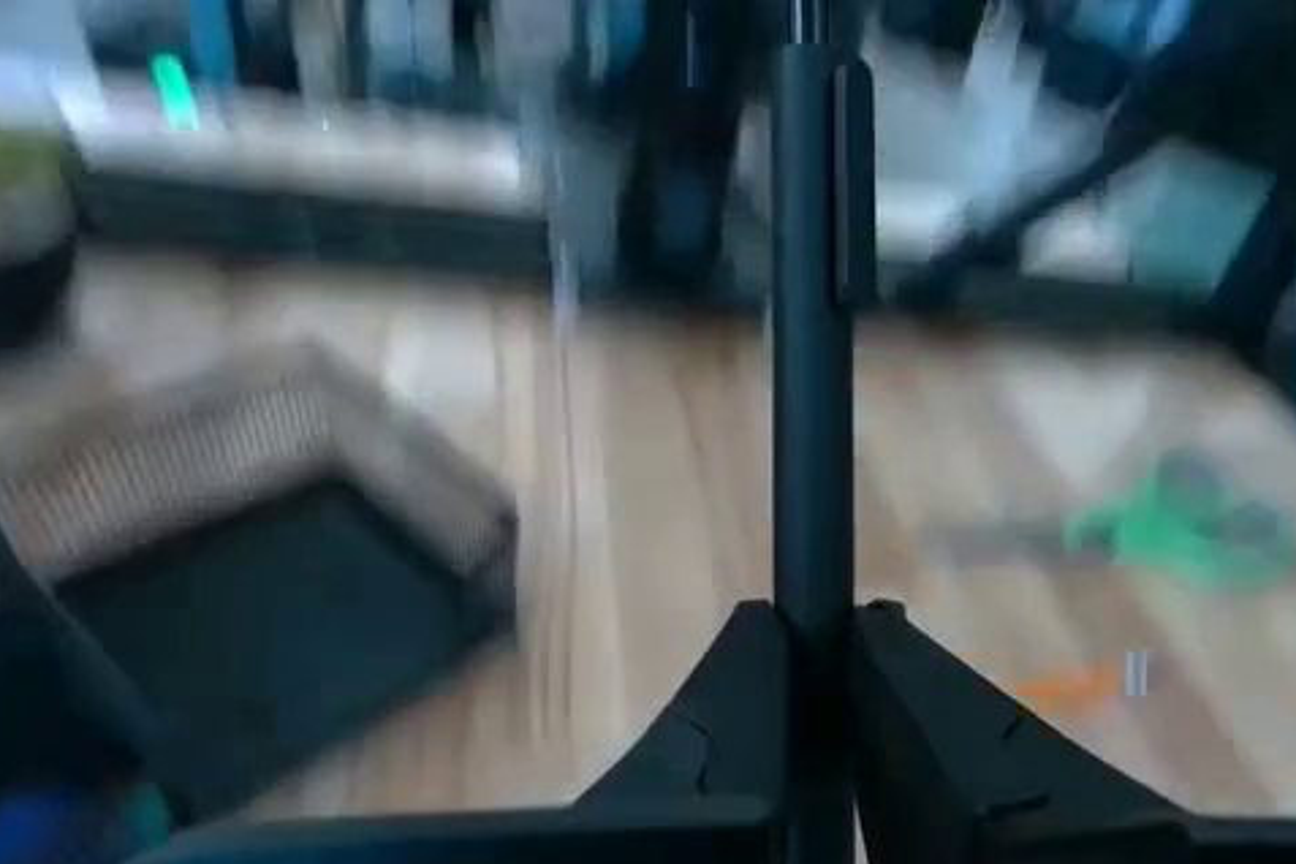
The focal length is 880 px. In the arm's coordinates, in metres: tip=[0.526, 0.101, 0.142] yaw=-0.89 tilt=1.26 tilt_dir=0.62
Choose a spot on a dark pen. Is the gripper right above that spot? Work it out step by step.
Dark pen: at (811, 357)
Spot straight below the gripper: (843, 650)
Gap right in the picture: about -0.010 m
Gap up in the picture: about 0.011 m
Picture right, in the arm's axes = (cos(yaw), sin(yaw)) = (cos(-0.89), sin(-0.89)) = (0.629, -0.777)
Picture up, in the arm's axes = (-sin(yaw), cos(yaw)) = (0.777, 0.629)
Move = gap right * picture right + gap up * picture up = -0.010 * (0.629, -0.777) + 0.011 * (0.777, 0.629) = (0.002, 0.015) m
Goal = tip + move = (0.526, 0.101) + (0.002, 0.015) = (0.528, 0.116) m
Distance to move = sqrt(0.002^2 + 0.015^2) = 0.015 m
Lined up (within 0.02 m)? 0.015 < 0.02, so yes
